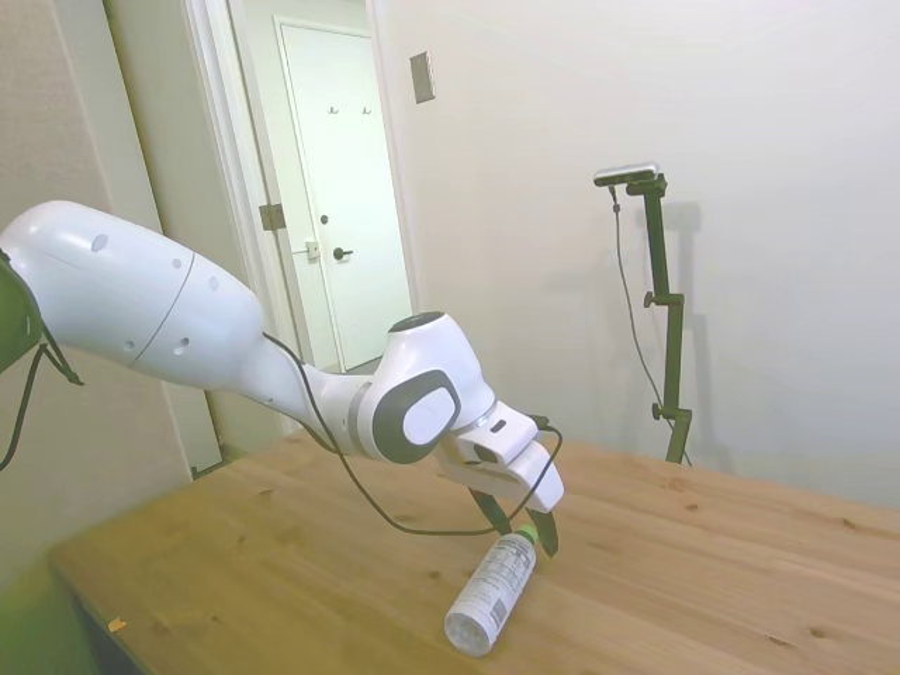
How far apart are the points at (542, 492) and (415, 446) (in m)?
0.160
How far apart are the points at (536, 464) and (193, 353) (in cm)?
37.3
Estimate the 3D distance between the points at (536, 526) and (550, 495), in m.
0.078
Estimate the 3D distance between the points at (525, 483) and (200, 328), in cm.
37.1
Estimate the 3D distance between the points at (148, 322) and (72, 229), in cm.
8.0
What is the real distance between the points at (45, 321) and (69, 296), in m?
0.023
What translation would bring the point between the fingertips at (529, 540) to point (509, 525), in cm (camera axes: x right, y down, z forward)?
-2.3, -1.0, 3.3
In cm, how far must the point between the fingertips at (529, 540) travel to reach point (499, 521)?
4.8
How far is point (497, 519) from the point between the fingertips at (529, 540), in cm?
5.1
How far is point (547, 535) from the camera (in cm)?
68.6
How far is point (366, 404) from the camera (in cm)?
57.1
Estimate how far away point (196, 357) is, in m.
0.441
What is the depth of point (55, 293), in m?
0.384
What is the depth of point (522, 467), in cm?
61.2
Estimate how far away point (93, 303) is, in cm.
39.7
